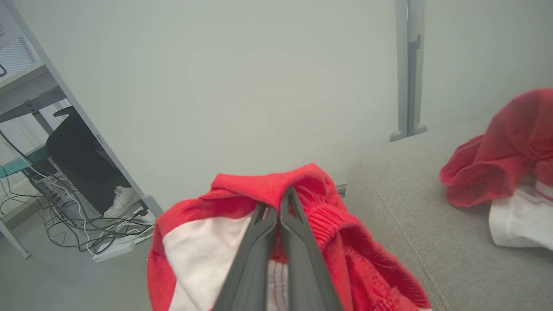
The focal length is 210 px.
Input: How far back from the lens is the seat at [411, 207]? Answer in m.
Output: 0.292 m
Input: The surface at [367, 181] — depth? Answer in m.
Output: 0.397 m
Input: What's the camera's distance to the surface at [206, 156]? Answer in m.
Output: 0.760 m
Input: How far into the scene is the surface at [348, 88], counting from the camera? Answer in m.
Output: 0.642 m
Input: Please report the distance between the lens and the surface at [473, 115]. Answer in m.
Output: 0.681 m
